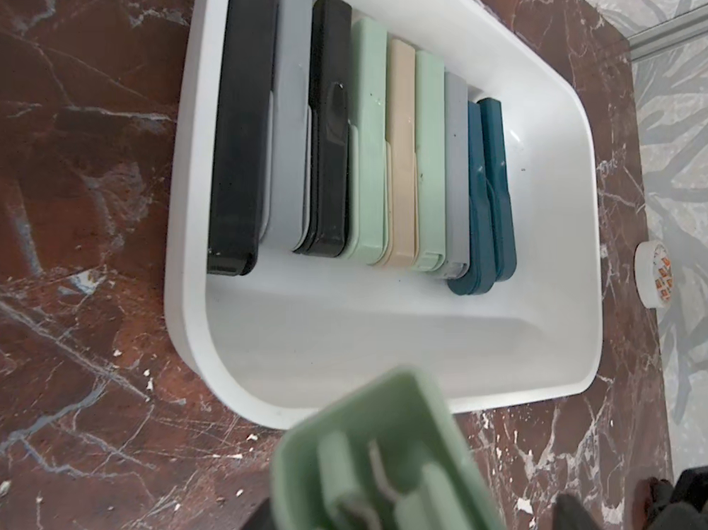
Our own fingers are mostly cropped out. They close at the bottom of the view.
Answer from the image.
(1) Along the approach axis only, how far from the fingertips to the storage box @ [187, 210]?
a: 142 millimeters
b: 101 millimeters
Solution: b: 101 millimeters
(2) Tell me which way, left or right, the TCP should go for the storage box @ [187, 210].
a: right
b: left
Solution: b: left
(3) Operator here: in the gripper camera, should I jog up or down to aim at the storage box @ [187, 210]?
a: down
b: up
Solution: b: up
